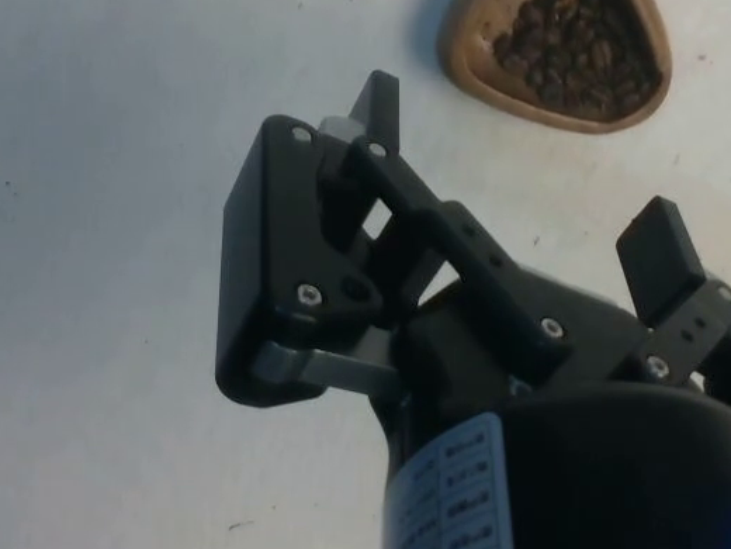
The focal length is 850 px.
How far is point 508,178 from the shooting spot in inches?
14.92

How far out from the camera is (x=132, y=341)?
0.425 metres

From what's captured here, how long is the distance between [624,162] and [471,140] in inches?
2.78

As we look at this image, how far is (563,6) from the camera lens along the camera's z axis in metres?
0.327

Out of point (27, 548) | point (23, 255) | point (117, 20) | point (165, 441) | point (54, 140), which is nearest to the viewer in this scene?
point (117, 20)

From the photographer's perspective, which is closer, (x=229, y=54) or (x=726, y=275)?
(x=229, y=54)

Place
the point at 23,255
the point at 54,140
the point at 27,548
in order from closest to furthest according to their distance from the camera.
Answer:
the point at 54,140 → the point at 23,255 → the point at 27,548

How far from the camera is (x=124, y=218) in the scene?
1.254ft

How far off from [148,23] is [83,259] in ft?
0.387

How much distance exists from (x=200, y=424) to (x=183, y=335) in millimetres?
62

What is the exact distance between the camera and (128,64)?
1.116ft

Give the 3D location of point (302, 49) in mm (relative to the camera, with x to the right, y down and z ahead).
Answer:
(-25, -89, 340)

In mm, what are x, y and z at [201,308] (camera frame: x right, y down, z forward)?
(-78, 17, 414)

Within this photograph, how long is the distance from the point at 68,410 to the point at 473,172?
0.242 metres

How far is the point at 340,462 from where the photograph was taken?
0.484 meters

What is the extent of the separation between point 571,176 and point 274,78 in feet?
0.451

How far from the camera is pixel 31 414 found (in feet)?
1.476

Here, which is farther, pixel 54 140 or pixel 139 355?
pixel 139 355

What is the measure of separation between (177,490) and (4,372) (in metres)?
0.118

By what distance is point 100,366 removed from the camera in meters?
0.433

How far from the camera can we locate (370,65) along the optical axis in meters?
0.345

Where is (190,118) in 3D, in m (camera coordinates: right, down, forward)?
(-0.072, -0.064, 0.355)

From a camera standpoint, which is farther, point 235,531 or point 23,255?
point 235,531
